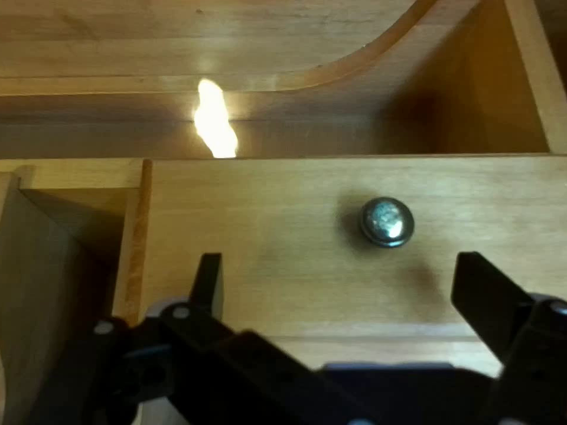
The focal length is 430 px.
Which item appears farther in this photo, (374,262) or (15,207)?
(15,207)

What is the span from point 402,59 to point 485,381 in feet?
0.968

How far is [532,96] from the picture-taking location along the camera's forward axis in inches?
8.89

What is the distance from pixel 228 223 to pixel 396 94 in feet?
0.816

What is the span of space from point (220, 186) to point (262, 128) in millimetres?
224

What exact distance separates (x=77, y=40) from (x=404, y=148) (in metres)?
0.290

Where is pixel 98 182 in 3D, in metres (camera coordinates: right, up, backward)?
(-0.096, 0.016, -0.221)

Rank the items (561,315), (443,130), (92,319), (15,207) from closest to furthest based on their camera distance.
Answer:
(561,315)
(15,207)
(92,319)
(443,130)

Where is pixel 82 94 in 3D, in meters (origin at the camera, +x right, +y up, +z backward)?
(-0.176, 0.103, -0.370)

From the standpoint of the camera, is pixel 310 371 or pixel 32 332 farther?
pixel 32 332

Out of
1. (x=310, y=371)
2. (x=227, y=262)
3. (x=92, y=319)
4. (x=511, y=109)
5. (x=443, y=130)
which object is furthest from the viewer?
(x=443, y=130)

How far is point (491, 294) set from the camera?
0.453ft

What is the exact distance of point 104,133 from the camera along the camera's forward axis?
40.3 centimetres

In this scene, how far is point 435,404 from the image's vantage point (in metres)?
0.087

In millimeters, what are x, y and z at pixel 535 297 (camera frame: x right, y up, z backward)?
(72, -24, -129)

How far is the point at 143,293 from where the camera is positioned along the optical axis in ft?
0.568

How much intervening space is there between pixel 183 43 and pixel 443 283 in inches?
10.87

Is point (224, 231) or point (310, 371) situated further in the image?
point (224, 231)

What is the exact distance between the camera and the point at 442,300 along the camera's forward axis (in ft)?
0.578

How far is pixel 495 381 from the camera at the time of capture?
82 mm

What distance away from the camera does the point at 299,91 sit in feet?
1.239

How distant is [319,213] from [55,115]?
1.039 feet

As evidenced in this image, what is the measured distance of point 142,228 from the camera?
0.611 feet
